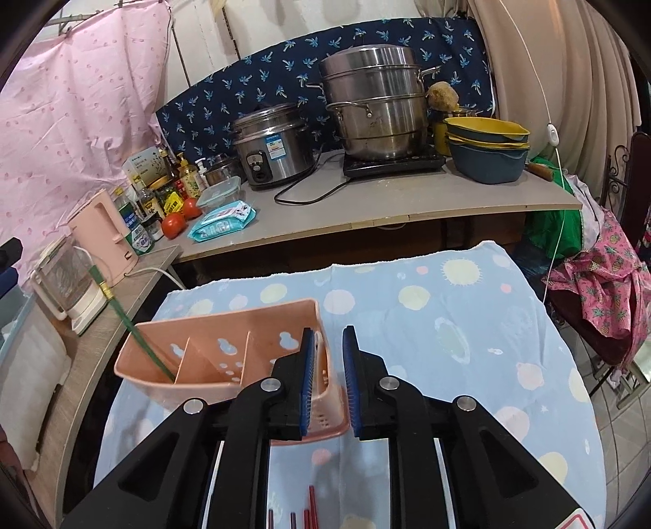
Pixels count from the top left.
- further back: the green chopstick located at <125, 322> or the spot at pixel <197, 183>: the spot at pixel <197, 183>
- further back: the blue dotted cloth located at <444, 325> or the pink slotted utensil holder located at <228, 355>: the blue dotted cloth
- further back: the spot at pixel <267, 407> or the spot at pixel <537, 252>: the spot at pixel <537, 252>
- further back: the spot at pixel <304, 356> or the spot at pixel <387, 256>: the spot at pixel <387, 256>
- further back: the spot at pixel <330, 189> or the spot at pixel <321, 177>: the spot at pixel <321, 177>
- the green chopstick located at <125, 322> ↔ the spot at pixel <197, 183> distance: 34.7 inches
